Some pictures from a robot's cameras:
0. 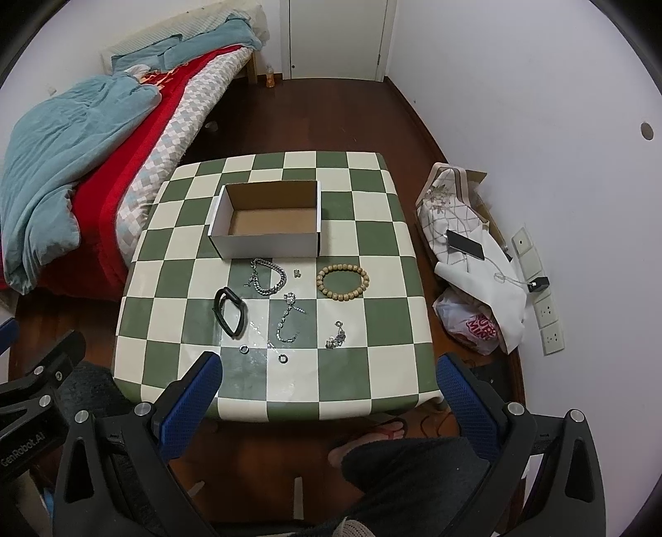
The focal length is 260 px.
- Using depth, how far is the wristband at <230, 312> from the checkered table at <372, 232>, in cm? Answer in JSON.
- {"estimate_cm": 29.4}
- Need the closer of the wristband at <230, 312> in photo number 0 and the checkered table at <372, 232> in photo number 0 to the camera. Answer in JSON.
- {"estimate": "wristband"}
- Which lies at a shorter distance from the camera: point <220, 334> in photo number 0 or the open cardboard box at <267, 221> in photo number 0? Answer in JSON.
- {"estimate": "point <220, 334> in photo number 0"}
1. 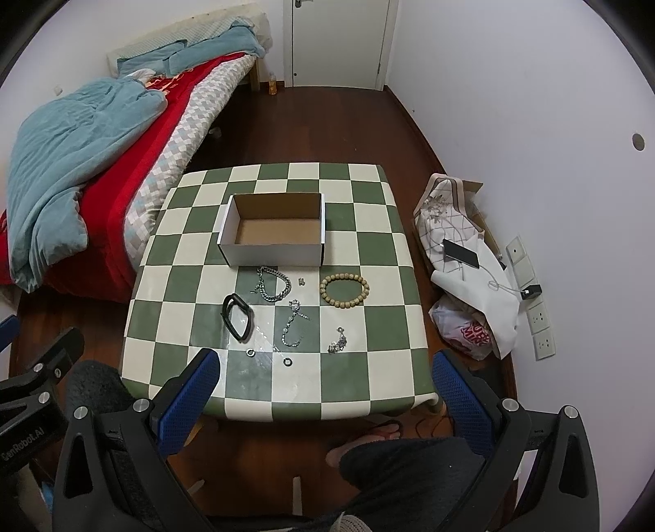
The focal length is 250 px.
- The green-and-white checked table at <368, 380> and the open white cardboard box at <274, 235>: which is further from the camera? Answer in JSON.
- {"estimate": "open white cardboard box"}
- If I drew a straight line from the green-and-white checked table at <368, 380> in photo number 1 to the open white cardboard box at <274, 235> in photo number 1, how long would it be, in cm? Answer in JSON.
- {"estimate_cm": 32.1}
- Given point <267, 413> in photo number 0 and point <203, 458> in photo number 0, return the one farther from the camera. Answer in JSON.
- {"estimate": "point <203, 458> in photo number 0"}
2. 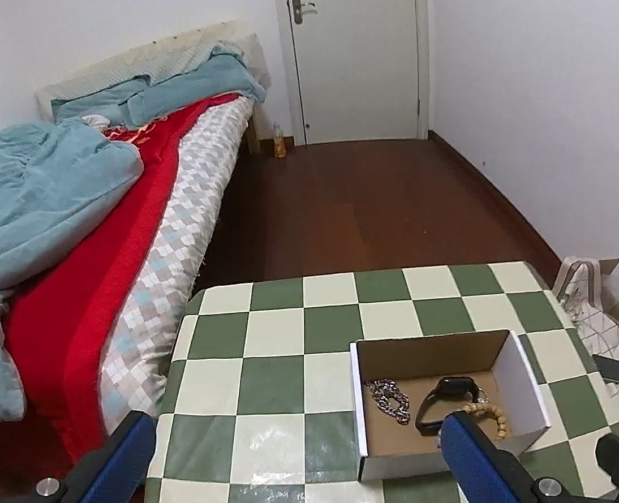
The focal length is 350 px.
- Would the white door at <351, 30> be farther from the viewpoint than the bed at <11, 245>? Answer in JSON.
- {"estimate": true}
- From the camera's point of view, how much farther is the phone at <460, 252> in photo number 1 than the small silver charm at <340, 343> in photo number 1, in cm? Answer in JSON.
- {"estimate_cm": 39.6}
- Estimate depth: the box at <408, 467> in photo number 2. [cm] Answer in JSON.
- {"estimate_cm": 24.8}
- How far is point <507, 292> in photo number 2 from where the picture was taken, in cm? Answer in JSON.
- {"estimate_cm": 46.0}
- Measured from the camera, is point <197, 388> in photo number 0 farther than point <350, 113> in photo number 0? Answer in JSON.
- {"estimate": false}
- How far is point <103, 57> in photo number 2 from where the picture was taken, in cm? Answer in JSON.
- {"estimate_cm": 173.9}
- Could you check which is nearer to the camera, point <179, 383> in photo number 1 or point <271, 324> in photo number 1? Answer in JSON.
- {"estimate": "point <179, 383> in photo number 1"}
